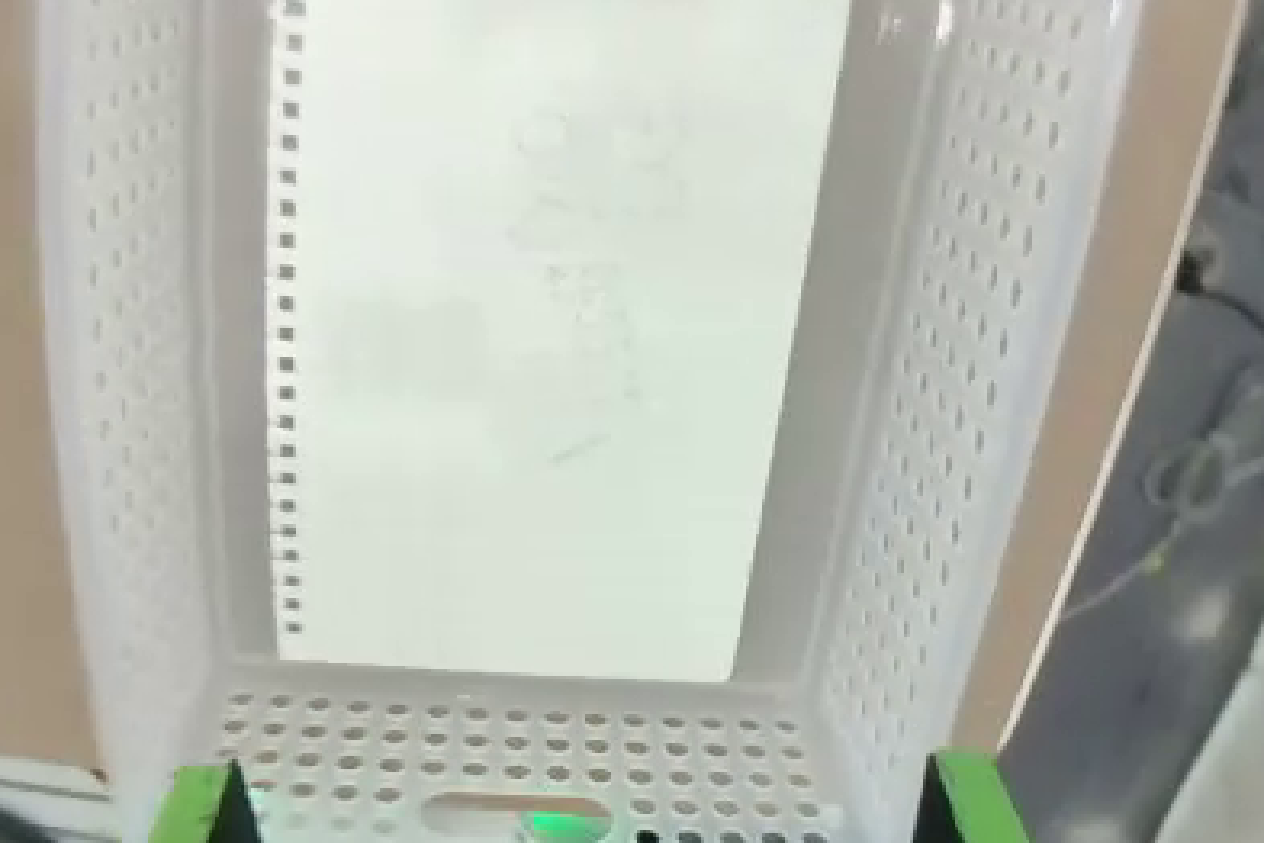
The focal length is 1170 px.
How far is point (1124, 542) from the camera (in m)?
1.430
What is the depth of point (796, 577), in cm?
34.8
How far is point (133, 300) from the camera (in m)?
0.244
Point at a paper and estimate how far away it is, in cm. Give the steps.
Position in the image: (541, 175)
Opposite edges: (271, 288), (794, 323)
Span in pixels = √((794 − 271)² + (323 − 288)²) = 524 px
Real span ≈ 13.9 cm
Distance = focal length × real span ÷ span in pixels = 1170 × 13.9 ÷ 524 = 31.0 cm
